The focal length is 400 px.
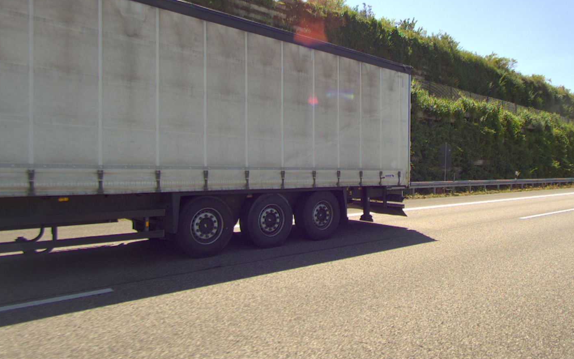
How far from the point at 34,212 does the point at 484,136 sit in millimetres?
32501

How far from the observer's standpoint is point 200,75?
665 cm

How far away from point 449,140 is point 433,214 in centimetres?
1784

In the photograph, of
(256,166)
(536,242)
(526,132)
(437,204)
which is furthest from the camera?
(526,132)

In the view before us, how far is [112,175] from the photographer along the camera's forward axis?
586 cm

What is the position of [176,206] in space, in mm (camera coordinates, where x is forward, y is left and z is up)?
(6867, 1842, -432)

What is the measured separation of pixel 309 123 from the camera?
26.4ft

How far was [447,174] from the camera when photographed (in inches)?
1062

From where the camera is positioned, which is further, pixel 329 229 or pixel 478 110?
pixel 478 110

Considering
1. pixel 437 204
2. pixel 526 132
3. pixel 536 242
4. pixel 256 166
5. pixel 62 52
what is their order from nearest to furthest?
pixel 62 52 < pixel 256 166 < pixel 536 242 < pixel 437 204 < pixel 526 132

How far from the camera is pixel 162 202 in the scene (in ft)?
22.5

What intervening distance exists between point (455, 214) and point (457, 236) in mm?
4334

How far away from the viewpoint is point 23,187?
5.24 m

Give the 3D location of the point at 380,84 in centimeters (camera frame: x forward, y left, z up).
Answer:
(933, -221, 215)

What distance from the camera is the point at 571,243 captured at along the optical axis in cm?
759

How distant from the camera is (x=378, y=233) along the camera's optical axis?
8962 millimetres

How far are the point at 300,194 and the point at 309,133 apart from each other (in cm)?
136

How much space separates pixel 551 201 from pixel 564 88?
2172 inches

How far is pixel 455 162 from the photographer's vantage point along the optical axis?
2859cm

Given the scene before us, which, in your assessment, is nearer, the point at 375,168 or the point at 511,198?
the point at 375,168

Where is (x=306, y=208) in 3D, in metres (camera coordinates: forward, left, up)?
(8.76, -0.43, -0.61)

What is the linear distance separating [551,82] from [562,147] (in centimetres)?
2049

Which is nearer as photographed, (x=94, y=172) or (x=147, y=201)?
(x=94, y=172)
